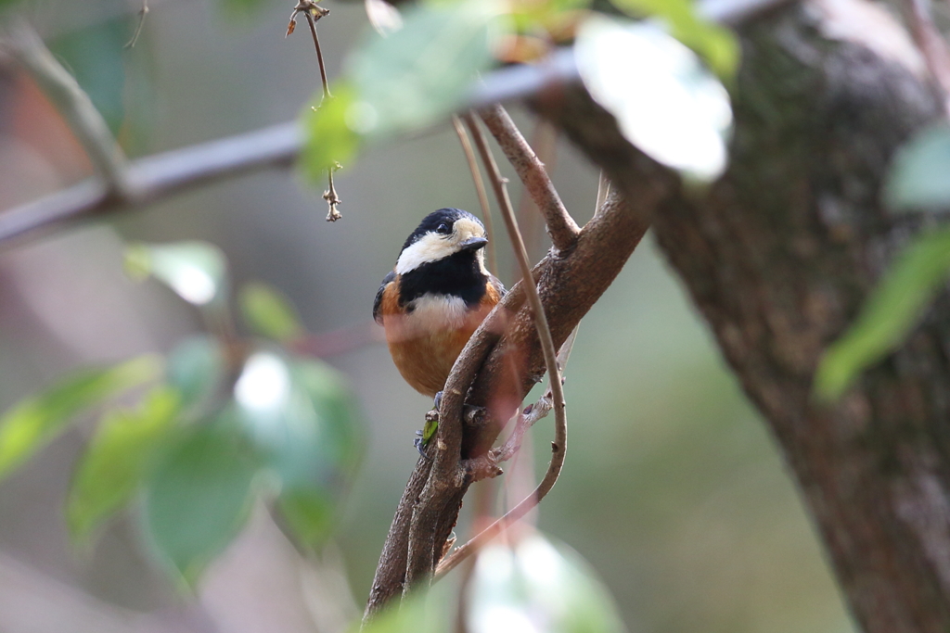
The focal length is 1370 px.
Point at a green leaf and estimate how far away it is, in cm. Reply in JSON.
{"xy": [301, 436], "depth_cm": 49.3}
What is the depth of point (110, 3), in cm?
53.9
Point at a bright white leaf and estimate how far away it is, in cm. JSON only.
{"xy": [657, 94], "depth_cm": 39.6}
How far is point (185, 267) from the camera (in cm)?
59.3
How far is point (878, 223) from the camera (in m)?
0.538
